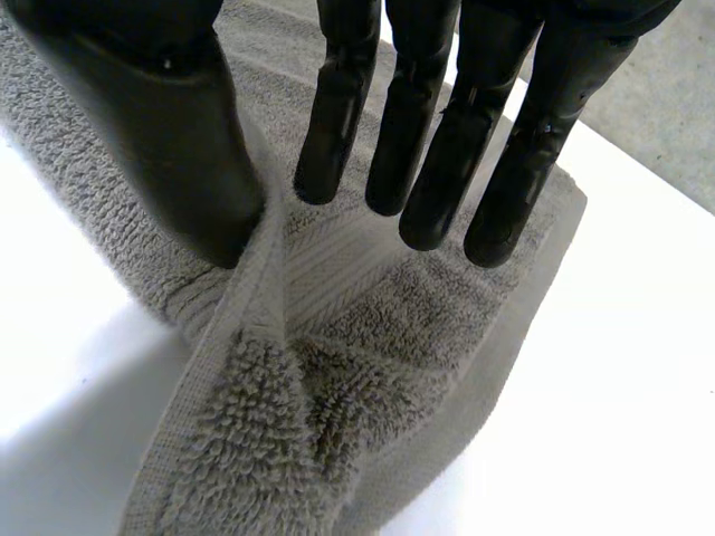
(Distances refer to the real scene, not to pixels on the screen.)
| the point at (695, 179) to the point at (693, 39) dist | 164 mm. |
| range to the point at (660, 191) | 527 mm. |
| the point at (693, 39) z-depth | 498 mm. |
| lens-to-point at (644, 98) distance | 544 mm. |
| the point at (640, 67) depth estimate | 533 mm. |
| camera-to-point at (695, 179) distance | 551 mm. |
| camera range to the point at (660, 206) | 504 mm. |
